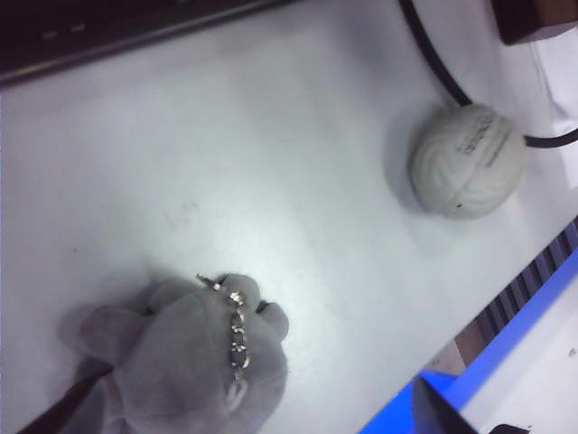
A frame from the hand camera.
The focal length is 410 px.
> What distance separates the spot at pixel [460, 177] from the camera? Give it in inches.
8.9 in.
> What's the camera depth reading for the spot at pixel [414, 247]? Give it in inches.
10.2 in.
> For this image, determine the depth of the spot at pixel [480, 340]. Give it in inches.
11.1 in.
> Figure out whether the spot at pixel [351, 417] or the spot at pixel [75, 279] is nearer the camera.
The spot at pixel [75, 279].
> distance camera the spot at pixel [3, 84]
Give it in inches.
5.9 in.
